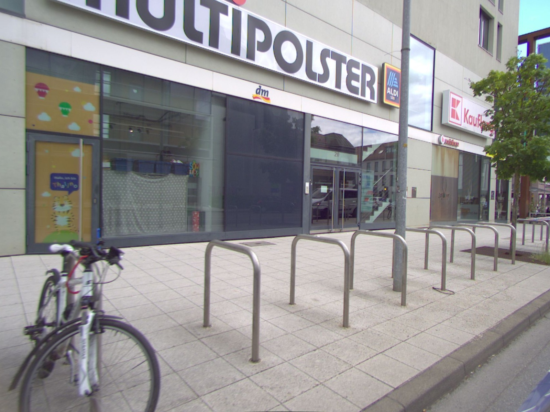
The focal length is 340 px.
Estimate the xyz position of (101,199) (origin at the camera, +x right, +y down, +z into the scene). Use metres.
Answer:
(-3.62, -0.13, 7.27)

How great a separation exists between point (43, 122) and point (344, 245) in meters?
6.96

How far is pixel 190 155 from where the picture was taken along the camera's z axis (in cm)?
978

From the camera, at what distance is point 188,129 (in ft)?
32.6

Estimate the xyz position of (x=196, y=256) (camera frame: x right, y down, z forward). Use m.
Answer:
(-1.53, 0.95, 6.73)

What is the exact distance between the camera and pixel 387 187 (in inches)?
702

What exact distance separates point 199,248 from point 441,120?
13458mm

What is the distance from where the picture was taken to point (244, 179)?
30.4ft

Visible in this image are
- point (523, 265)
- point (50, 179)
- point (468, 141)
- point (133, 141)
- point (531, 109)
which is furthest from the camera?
point (468, 141)

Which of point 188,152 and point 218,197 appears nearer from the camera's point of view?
point 218,197

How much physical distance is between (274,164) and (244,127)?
1.36m

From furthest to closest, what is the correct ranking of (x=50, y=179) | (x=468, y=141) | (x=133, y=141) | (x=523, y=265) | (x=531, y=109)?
(x=468, y=141)
(x=133, y=141)
(x=531, y=109)
(x=523, y=265)
(x=50, y=179)

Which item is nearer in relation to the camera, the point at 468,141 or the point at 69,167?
the point at 69,167

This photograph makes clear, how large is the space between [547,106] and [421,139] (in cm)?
658

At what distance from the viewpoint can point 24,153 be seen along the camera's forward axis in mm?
6279

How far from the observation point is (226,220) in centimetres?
894

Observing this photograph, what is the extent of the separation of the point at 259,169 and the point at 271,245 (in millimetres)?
2275

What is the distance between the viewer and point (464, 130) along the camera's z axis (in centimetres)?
1744

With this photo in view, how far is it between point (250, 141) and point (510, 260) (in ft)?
22.7

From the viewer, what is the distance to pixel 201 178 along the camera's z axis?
938cm

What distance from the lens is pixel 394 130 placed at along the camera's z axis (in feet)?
44.2

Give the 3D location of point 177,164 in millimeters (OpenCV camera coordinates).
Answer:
(-2418, -989, 8580)

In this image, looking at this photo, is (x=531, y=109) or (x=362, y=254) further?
(x=531, y=109)
